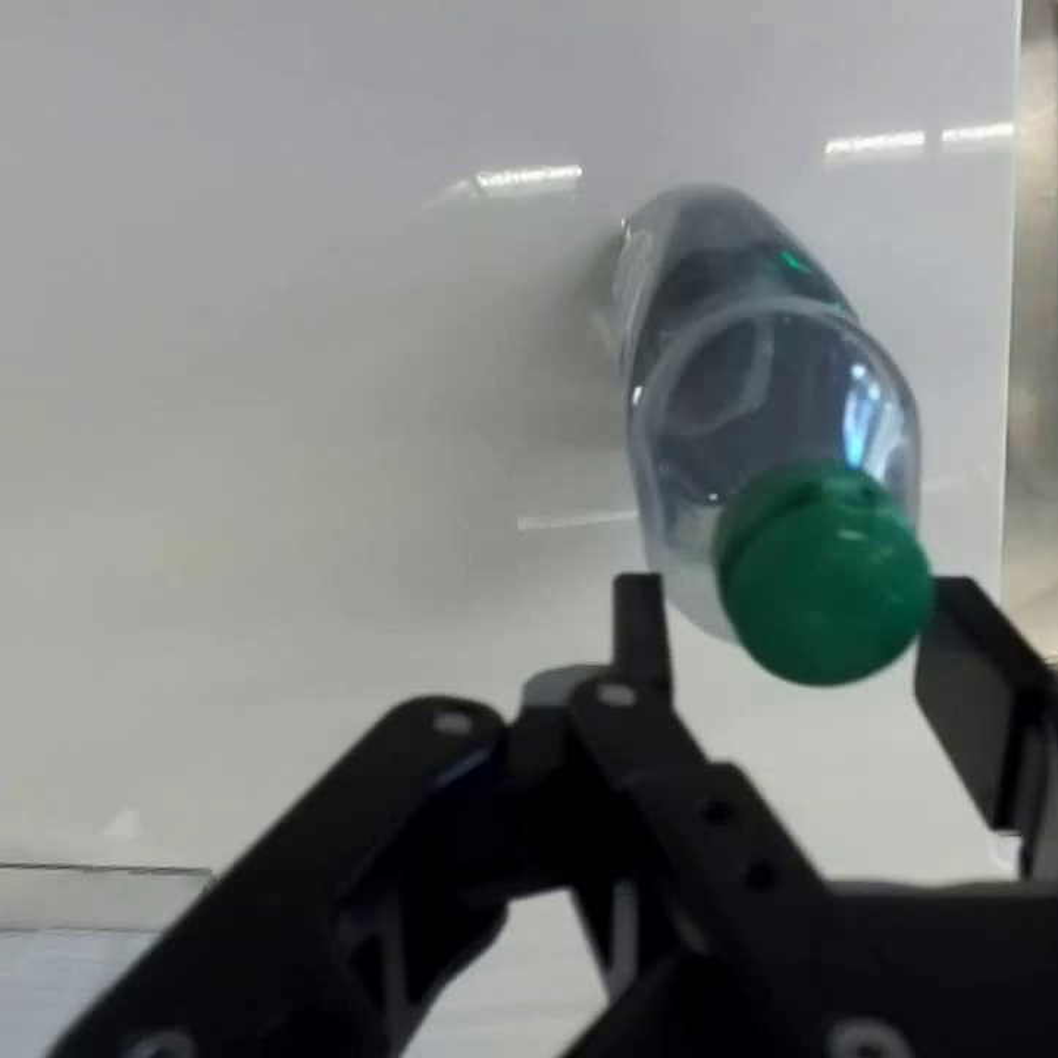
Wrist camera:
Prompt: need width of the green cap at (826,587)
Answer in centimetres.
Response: around 2.8 cm

